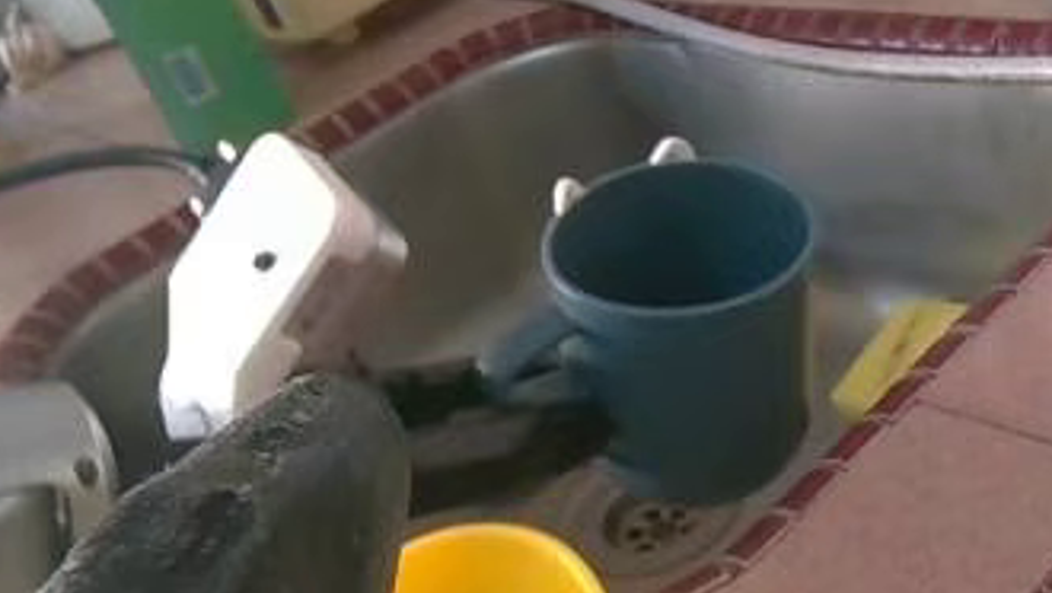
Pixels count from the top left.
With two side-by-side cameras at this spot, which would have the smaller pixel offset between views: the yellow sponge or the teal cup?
The yellow sponge
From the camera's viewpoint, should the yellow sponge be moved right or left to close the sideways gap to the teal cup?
Left
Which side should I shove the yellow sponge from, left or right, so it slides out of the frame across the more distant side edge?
Right
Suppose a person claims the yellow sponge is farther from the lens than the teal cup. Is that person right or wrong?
Right
